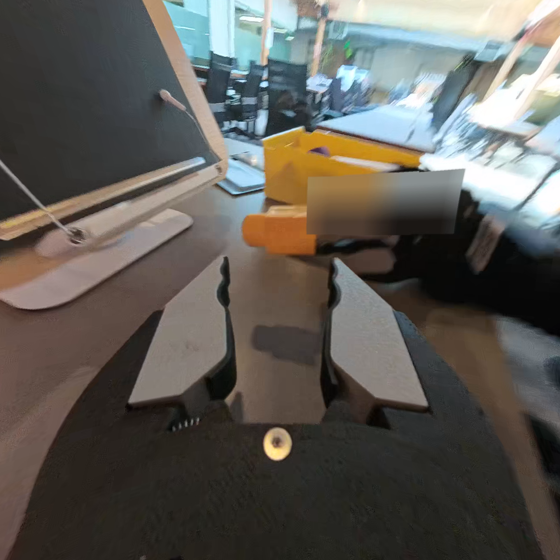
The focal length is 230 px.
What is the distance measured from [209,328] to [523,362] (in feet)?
1.261

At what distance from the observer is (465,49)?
4586 millimetres

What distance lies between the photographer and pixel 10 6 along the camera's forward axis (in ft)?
0.516

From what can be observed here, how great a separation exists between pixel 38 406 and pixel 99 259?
16.3 centimetres

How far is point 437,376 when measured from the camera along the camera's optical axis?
68 mm

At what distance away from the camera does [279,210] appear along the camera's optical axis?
7.30 inches

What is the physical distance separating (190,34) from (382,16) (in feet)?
13.009

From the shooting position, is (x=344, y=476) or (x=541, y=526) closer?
(x=344, y=476)

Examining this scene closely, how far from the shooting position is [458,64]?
470.7cm

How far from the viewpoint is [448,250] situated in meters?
0.206

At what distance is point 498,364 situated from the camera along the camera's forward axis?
246mm

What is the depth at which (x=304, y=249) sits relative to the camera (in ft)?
0.608

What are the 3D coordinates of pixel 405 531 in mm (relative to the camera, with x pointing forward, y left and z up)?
(39, -21, -42)

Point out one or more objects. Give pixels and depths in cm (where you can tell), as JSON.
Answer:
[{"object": "yellow bin", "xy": [333, 151]}, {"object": "black board", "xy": [91, 106], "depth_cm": 19.2}, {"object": "brown table", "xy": [91, 348], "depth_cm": 19.6}, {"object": "orange block", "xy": [278, 233], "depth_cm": 17.9}]

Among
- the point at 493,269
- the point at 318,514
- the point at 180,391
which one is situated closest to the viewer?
the point at 318,514

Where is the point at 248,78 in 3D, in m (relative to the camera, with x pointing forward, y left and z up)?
(3.062, 0.409, 2.625)

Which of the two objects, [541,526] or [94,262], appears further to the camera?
[94,262]

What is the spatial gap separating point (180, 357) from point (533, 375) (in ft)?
1.295
